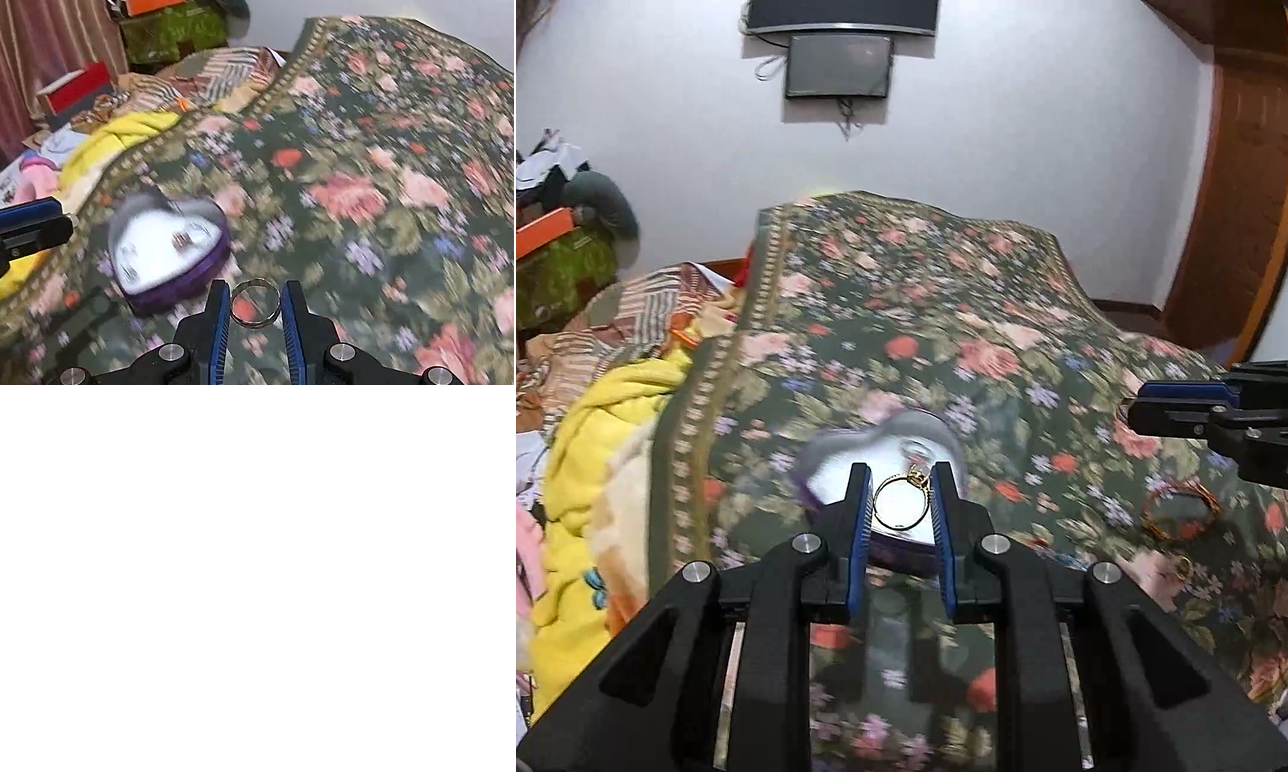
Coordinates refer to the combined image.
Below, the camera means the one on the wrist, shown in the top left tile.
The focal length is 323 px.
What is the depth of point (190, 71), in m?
1.066
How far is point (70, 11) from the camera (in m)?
1.298
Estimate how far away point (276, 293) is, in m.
0.235
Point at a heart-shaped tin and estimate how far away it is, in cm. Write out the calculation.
Position in the image: (170, 254)
Opposite edges: (110, 268), (227, 221)
Size in the image = sqrt((227 - 110)^2 + (268 - 221)^2) = 126 px
Real size ≈ 9.7 cm
Depth = focal length * real size / size in the image = 323 * 9.7 / 126 = 24.9 cm
